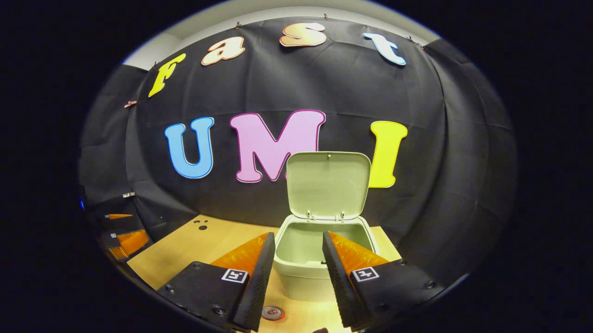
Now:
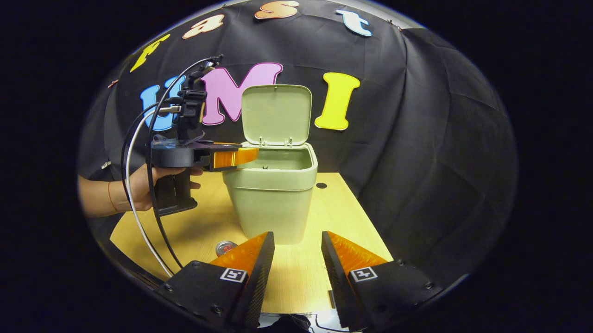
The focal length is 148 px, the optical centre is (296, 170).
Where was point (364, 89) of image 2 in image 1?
[410, 137]
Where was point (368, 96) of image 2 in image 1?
[414, 143]
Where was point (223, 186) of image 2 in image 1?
hidden
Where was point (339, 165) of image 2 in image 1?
[382, 219]
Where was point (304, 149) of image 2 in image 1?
[358, 225]
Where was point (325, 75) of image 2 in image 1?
[372, 125]
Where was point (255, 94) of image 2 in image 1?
[304, 162]
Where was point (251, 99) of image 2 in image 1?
[299, 168]
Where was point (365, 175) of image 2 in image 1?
[407, 226]
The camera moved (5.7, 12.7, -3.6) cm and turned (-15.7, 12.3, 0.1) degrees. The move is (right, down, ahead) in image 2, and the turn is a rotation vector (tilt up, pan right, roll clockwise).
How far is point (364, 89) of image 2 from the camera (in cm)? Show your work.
In image 1: (410, 137)
Lens distortion: too large to triangulate
Depth by eye: about 51.0 cm
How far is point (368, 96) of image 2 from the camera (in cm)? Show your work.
In image 1: (414, 143)
Lens distortion: too large to triangulate
Depth by eye: about 52.9 cm
